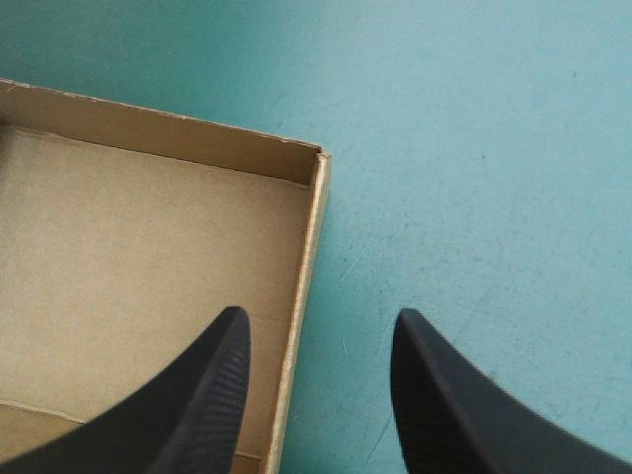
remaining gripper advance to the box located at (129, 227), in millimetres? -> 202 millimetres
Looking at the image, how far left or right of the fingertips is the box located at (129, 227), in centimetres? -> Left: 12.6 centimetres
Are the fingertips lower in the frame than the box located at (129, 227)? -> Yes
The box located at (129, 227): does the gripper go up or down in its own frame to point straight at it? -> Down
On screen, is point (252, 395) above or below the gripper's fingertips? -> Below
